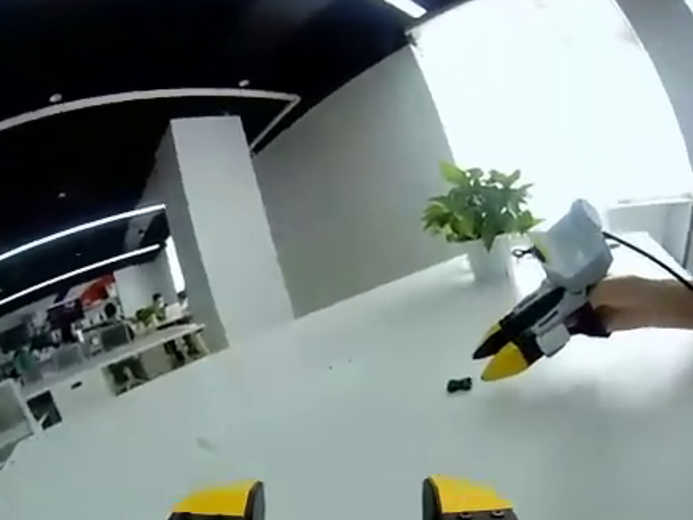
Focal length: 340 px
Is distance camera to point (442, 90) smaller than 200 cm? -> no
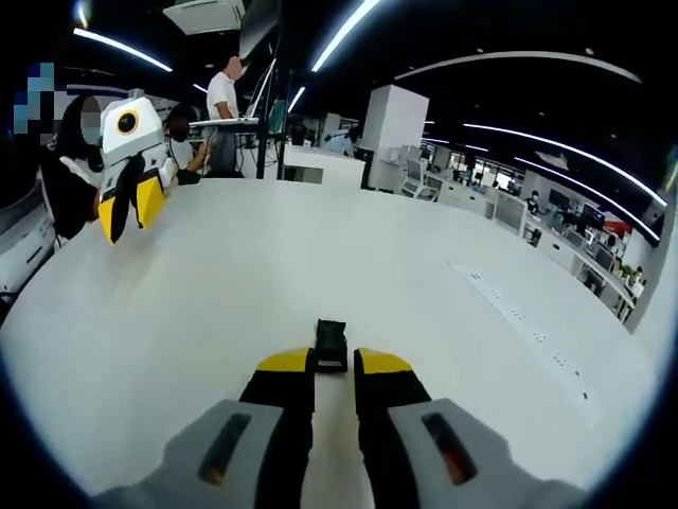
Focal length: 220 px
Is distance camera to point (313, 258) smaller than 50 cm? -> yes
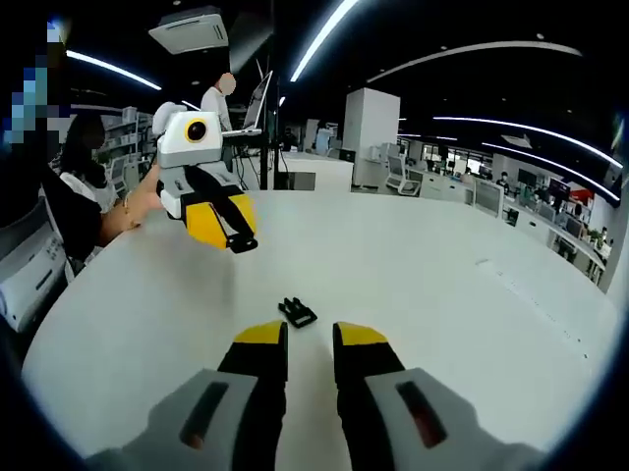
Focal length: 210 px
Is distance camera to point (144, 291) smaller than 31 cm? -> yes
